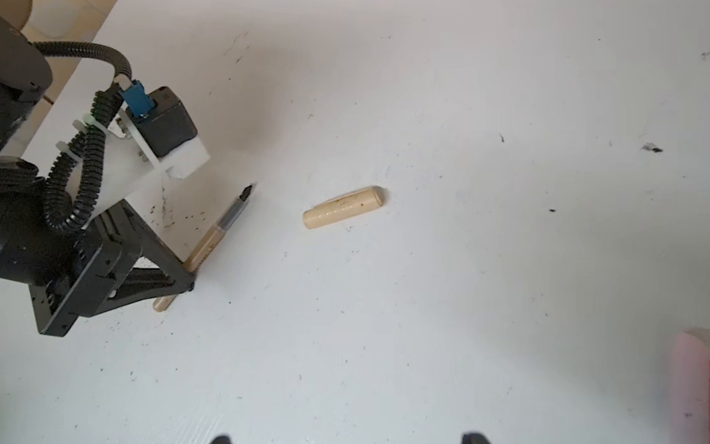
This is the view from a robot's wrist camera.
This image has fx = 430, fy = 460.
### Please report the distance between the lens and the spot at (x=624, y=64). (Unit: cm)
25.6 cm

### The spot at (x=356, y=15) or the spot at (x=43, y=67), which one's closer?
the spot at (x=43, y=67)

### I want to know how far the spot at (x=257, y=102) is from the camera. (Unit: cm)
39.0 cm

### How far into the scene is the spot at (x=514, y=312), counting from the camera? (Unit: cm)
23.5 cm

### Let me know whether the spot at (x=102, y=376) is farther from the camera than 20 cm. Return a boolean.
true

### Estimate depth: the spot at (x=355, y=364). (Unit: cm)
26.4 cm

